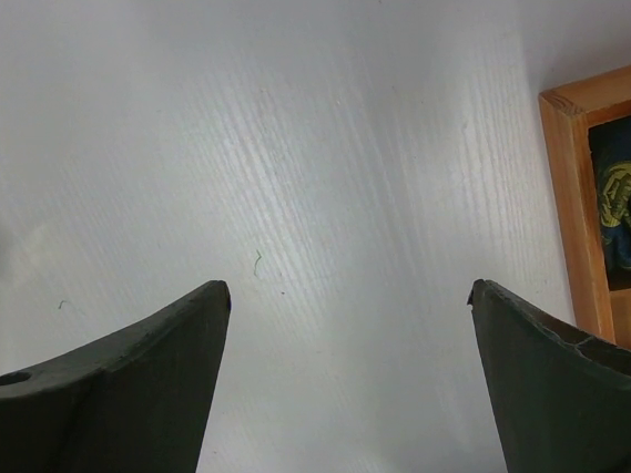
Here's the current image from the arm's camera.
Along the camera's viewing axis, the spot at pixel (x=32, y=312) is 327 millimeters out.
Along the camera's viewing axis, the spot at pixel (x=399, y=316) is 285 millimeters out.
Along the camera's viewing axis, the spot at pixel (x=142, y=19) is 233 millimeters out.
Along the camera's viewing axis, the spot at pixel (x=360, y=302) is 285 millimeters out.
